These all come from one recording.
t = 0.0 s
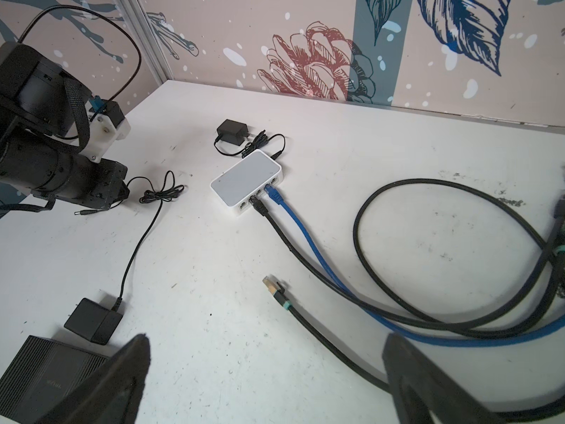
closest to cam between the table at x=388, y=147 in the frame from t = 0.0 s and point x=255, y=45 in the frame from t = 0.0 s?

the table at x=388, y=147 in the frame from t = 0.0 s

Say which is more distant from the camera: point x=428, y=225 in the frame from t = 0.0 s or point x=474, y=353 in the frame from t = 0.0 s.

point x=428, y=225 in the frame from t = 0.0 s

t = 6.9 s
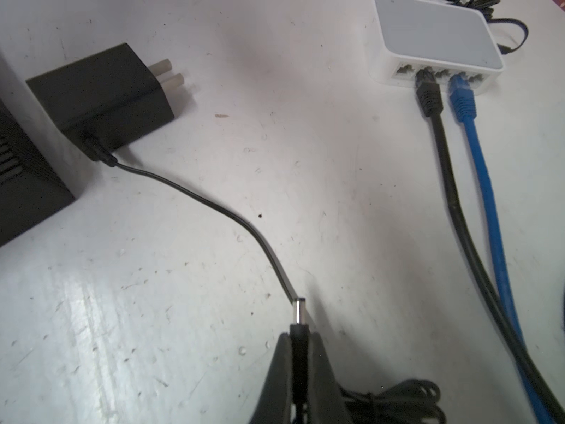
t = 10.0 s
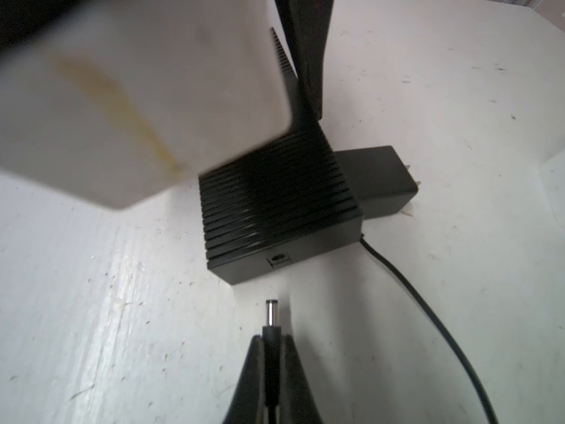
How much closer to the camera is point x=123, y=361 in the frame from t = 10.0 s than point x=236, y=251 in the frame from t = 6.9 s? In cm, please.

3.1 cm

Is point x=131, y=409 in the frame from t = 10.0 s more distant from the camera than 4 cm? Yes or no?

yes

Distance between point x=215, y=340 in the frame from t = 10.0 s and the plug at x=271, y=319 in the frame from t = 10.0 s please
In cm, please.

3.1 cm

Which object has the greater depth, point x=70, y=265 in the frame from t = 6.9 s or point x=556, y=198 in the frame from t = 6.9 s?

point x=556, y=198 in the frame from t = 6.9 s

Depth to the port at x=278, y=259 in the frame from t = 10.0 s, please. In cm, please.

10.5 cm

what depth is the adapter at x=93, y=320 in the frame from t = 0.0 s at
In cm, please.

26.8 cm

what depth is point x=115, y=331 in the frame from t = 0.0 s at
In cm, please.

28.3 cm

